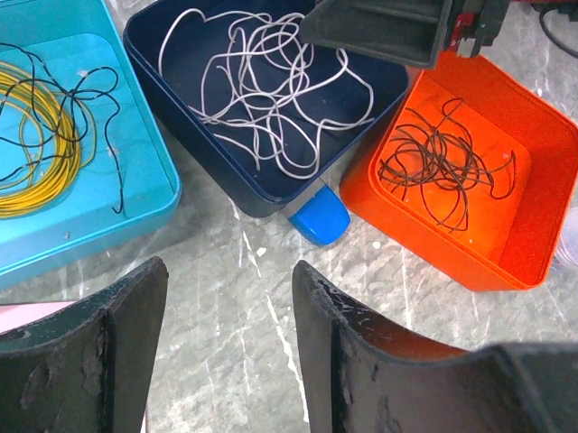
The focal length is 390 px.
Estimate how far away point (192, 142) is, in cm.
31.5
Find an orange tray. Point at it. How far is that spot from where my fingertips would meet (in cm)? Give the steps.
Where the fingertips would meet: at (228, 264), depth ≈ 14.9 cm
Orange tray: at (526, 135), depth ≈ 41.6 cm
Forward = object depth - fingertip depth = 41.6 - 14.9 = 26.7 cm
Right of the fingertips ≈ 31.0 cm
Down from the fingertips ≈ -10.7 cm
Distance = sqrt(forward^2 + right^2 + down^2) = sqrt(26.7^2 + 31.0^2 + (-10.7)^2) = 42.3 cm
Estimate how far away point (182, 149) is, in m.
0.34
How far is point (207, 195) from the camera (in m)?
0.34
